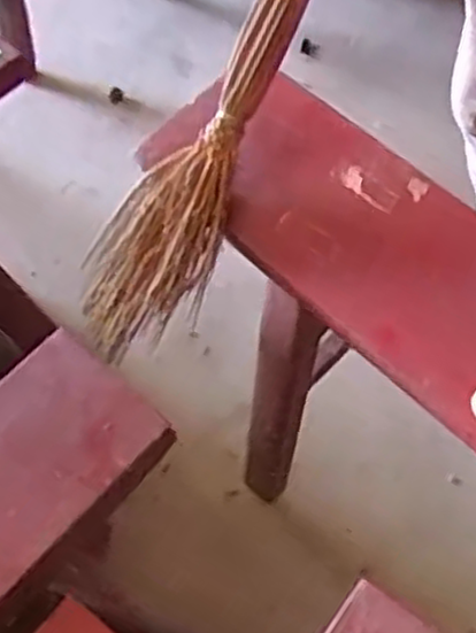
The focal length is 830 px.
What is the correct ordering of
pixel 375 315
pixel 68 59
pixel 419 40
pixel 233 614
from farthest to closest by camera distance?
pixel 419 40
pixel 68 59
pixel 233 614
pixel 375 315

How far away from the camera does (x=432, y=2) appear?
2.068 meters

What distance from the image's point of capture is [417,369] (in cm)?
55.1

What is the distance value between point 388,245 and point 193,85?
36.21 inches

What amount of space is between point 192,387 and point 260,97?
57.8 cm

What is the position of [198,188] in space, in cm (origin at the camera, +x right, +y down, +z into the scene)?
(-2.9, -9.3, 60.9)

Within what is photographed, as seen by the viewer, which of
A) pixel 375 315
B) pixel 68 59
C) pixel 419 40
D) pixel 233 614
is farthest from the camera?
pixel 419 40

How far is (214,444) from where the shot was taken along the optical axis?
104.8cm

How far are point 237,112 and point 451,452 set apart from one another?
58.1 cm

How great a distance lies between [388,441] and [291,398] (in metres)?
0.303

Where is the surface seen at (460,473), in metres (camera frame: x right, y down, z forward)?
(0.273, 0.193, 0.999)

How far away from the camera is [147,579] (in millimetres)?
918

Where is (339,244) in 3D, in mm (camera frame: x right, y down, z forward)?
(73, -52, 593)

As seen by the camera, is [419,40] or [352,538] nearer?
[352,538]

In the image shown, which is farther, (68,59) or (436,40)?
(436,40)

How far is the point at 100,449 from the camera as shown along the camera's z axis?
555 millimetres

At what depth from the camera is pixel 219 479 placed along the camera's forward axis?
1.020 meters

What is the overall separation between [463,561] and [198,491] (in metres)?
0.325

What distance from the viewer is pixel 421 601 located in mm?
936

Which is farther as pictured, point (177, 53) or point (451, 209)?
point (177, 53)

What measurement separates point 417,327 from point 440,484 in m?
0.490

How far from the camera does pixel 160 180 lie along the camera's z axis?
62.5cm

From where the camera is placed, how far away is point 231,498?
39.99 inches
